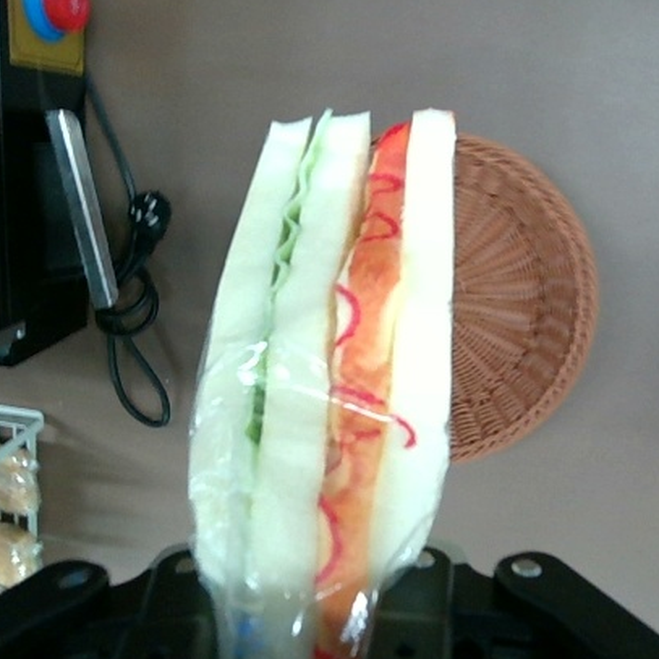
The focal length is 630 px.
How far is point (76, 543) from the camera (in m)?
0.676
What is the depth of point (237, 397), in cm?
12.6
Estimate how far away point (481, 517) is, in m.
0.641
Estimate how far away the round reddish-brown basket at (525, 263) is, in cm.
53.8
